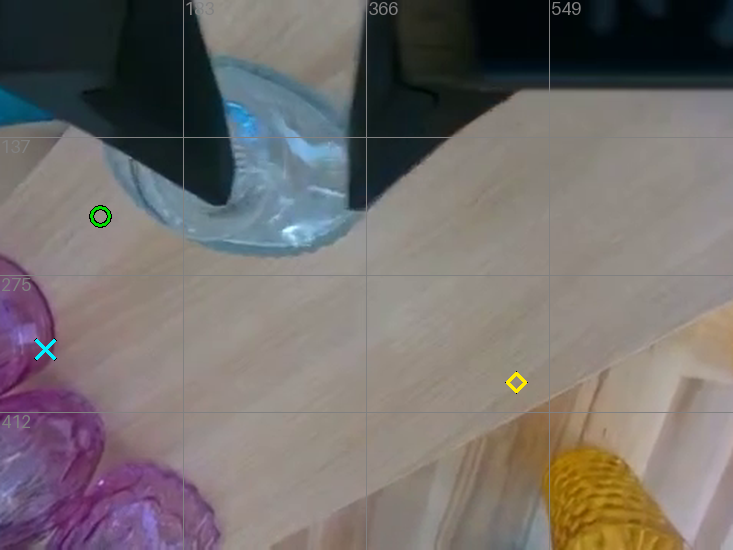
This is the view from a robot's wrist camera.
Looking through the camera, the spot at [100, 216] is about 0.194 m away.
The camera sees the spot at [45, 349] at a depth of 0.210 m.
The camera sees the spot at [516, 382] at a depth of 0.186 m.
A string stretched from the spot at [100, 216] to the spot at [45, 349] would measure 0.069 m.
